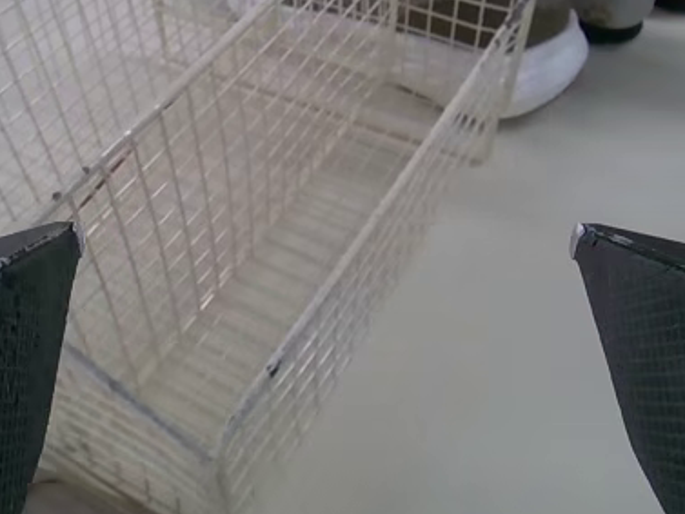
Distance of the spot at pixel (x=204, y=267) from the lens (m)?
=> Estimated at 0.344 meters.
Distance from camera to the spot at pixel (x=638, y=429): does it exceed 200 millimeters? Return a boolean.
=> False
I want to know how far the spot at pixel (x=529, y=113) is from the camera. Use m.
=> Maybe 0.412 meters.
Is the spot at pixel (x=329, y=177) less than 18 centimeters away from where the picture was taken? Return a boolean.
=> False
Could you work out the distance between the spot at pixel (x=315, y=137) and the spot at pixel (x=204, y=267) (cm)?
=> My estimate is 10.3 centimeters.
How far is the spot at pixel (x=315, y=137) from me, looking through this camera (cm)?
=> Around 39.6 centimeters.
